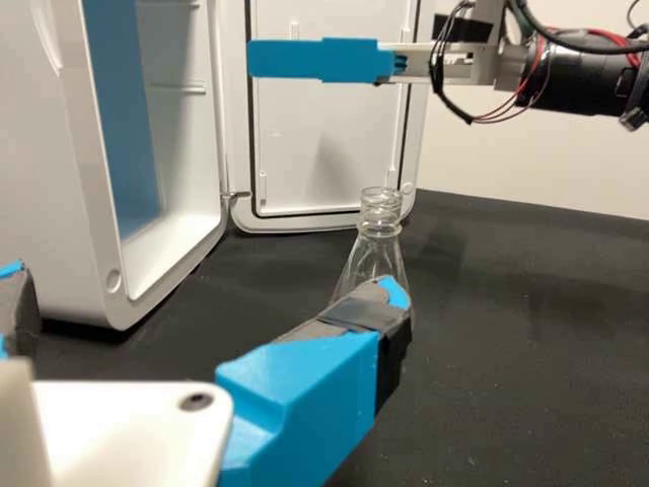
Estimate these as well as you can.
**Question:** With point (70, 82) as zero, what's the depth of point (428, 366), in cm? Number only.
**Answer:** 8

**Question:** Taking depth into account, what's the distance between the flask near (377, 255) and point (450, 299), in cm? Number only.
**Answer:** 15

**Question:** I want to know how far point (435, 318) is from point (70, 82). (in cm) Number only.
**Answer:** 37

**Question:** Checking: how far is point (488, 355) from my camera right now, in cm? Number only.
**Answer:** 40

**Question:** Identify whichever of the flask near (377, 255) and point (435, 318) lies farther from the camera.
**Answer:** point (435, 318)

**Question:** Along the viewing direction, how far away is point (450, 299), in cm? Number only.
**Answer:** 49

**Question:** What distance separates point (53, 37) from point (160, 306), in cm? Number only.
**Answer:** 25

